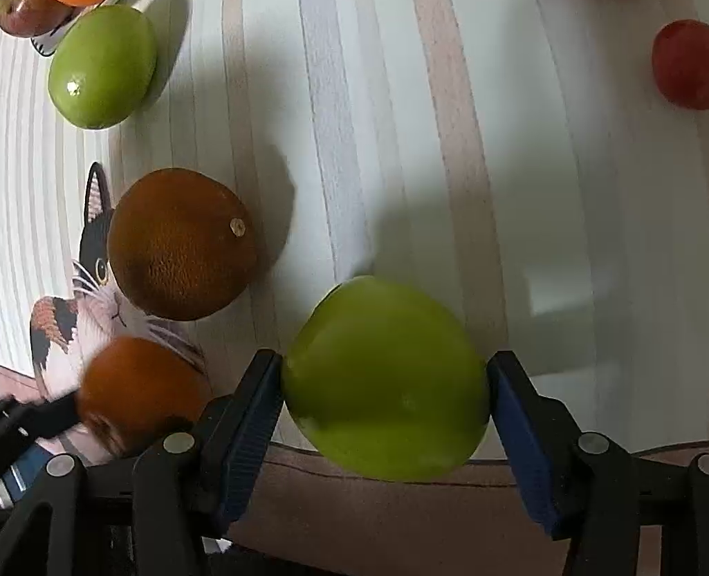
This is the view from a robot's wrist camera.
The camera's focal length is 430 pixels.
Taking depth into account, the green apple at (387,377) and point (237,124) are 123 mm apart.
In camera coordinates, the darker orange at (182,243) has a depth of 127 mm.
The distance from the camera to the green apple at (387,377) is 91 mm.
The estimated depth of point (512,188) from the camera is 120 mm.
